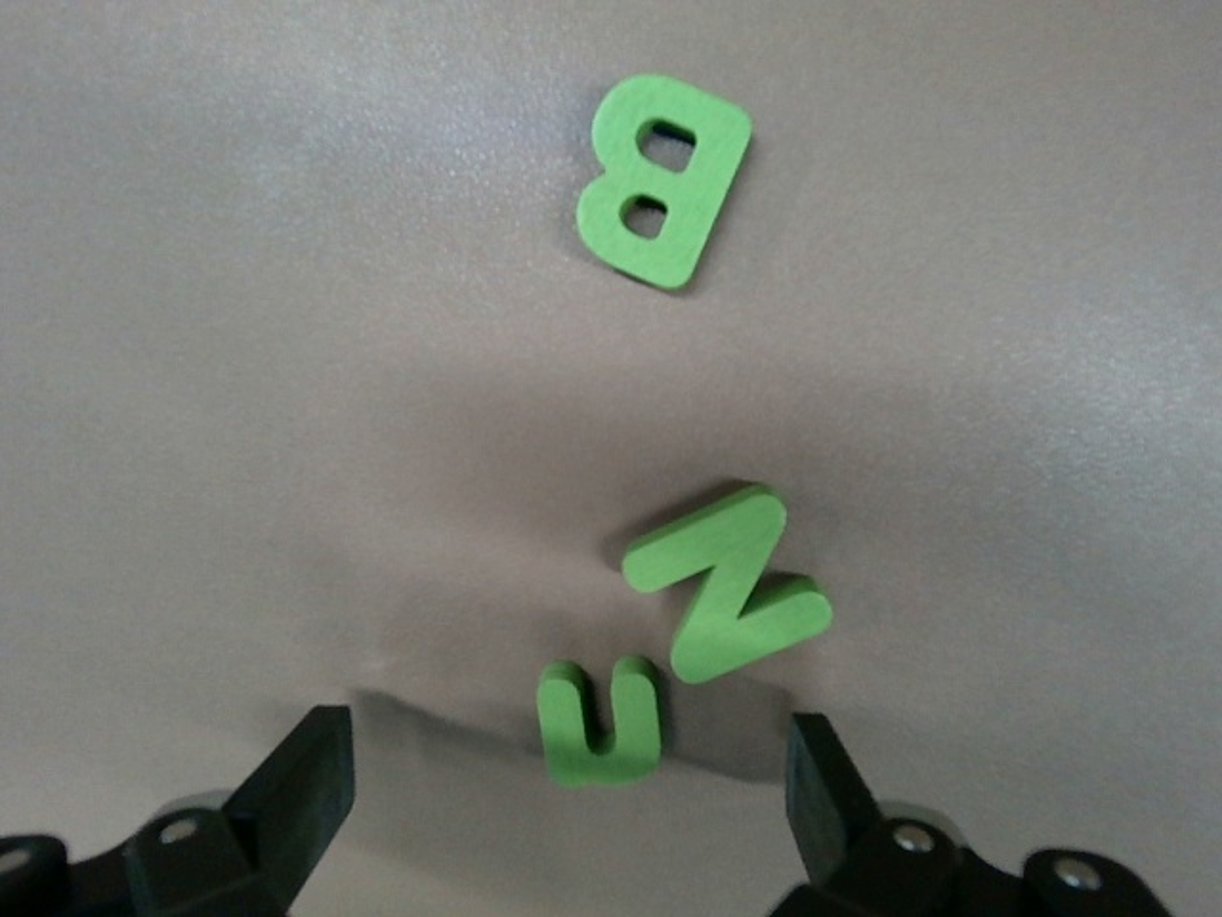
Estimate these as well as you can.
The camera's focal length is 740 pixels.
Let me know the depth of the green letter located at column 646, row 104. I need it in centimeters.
approx. 11.9 cm
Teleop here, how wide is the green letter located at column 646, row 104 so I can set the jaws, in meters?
approx. 0.022 m
